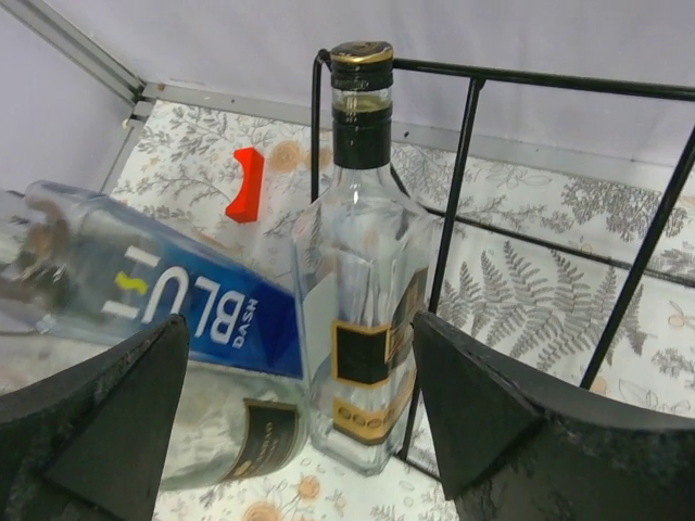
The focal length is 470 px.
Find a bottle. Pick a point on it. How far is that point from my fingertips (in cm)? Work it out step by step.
Where the fingertips would meet: at (299, 323), depth ~ 14.9 cm
Bottle: at (363, 228), depth ~ 24.1 cm
Forward = object depth - fingertip depth = 24.1 - 14.9 = 9.2 cm
Right of the fingertips ~ 3.2 cm
Down from the fingertips ~ -3.8 cm
Total distance = sqrt(forward**2 + right**2 + down**2) = sqrt(9.2**2 + 3.2**2 + (-3.8)**2) = 10.5 cm
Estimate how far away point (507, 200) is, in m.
0.389
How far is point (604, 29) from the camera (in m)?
0.260
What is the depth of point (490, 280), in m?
0.377
